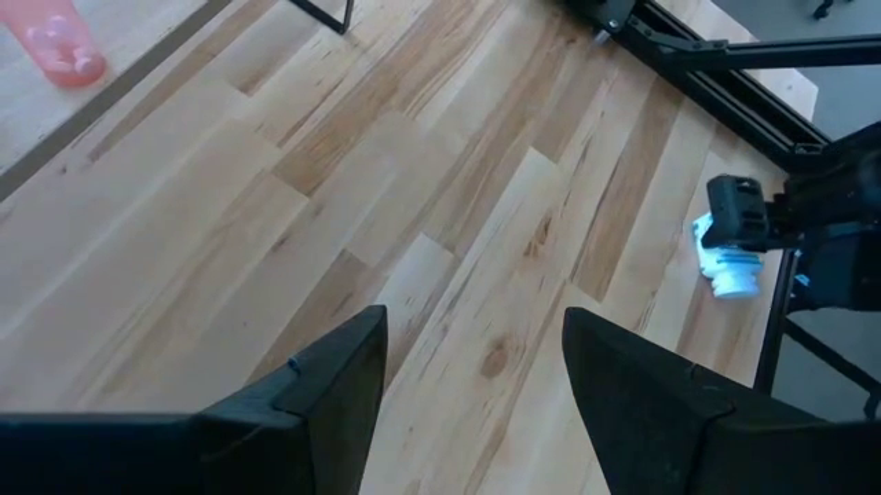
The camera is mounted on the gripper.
Prompt: Which way should the gripper move sideways to back away from the white bottle at <730, 263>, right or left, from the camera's view?
Response: left

Prompt: Tap the white bottle at <730, 263> on its side nearest the pink bottle at <69, 46>. Does it scoot right or left as the camera sees it?
Response: right

Prompt: If a gradient fades the image to black at its bottom edge, which of the pink bottle at <69, 46> or the white bottle at <730, 263> would be dimmed more?
Response: the white bottle

Prompt: If the pink bottle at <69, 46> and the white bottle at <730, 263> swapped places, would the pink bottle at <69, 46> end up farther from the camera than it is now?
Response: yes

Prompt: Because of the pink bottle at <69, 46>, which side of the frame is the risky lane, left or right?
Response: left

